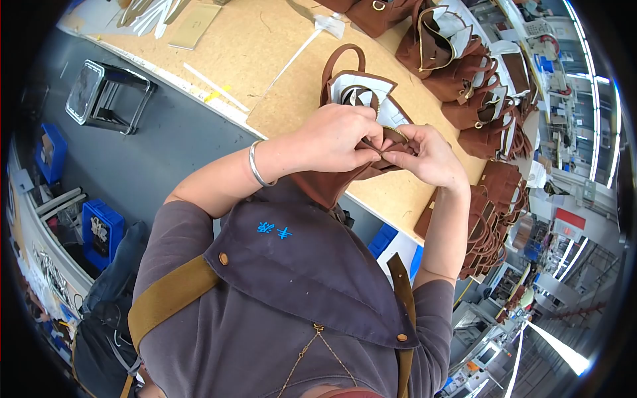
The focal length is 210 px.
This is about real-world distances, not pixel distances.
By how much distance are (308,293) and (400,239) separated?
4.211 feet

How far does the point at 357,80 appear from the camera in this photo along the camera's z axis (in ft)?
1.08

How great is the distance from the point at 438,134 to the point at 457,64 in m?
0.47

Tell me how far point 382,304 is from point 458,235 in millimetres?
149

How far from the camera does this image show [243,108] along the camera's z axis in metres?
0.43

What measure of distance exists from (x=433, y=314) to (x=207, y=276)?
0.932 feet

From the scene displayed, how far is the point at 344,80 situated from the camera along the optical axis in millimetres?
316

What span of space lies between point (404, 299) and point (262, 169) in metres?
0.26

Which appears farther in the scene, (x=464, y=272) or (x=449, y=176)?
(x=464, y=272)

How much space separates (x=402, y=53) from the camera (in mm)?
475

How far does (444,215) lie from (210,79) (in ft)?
1.83

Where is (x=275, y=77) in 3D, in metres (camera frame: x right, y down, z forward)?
(-0.110, -0.291, 0.439)

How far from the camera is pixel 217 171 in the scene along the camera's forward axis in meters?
0.23

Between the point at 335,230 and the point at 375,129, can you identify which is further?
the point at 335,230

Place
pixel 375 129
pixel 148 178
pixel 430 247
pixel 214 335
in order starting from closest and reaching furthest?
pixel 214 335 < pixel 375 129 < pixel 430 247 < pixel 148 178

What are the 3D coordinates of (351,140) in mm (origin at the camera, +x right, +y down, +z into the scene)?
(33, -59, 214)

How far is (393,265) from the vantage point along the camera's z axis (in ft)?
1.08

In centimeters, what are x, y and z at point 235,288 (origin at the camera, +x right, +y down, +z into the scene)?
(-7.1, 7.7, 14.7)

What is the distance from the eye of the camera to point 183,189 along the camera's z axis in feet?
0.74

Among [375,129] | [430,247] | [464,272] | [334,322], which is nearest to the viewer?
[334,322]

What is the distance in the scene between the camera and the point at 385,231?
149.4cm

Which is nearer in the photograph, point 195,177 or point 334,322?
point 334,322

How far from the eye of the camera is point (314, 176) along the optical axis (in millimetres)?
357
